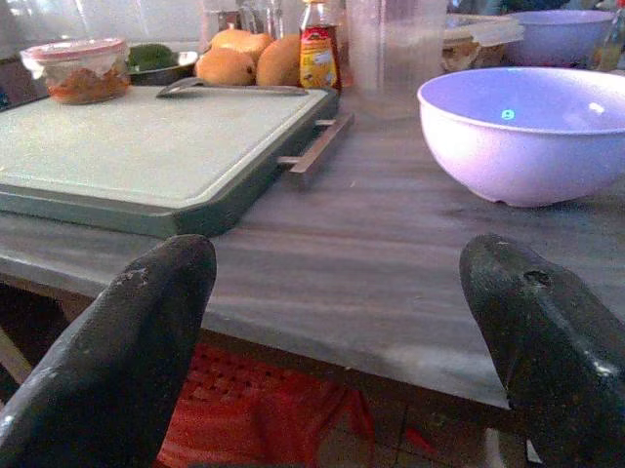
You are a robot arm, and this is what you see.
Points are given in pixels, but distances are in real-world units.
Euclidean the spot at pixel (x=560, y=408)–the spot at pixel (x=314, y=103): 39.0 centimetres
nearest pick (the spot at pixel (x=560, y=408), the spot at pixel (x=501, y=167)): The spot at pixel (x=560, y=408)
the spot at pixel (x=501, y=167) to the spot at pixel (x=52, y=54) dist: 48.8 centimetres
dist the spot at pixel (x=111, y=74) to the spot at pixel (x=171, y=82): 10.9 centimetres
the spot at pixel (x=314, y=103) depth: 41.5 centimetres
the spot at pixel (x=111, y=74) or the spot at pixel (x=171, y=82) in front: The spot at pixel (x=111, y=74)
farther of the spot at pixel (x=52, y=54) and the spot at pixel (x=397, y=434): The spot at pixel (x=397, y=434)
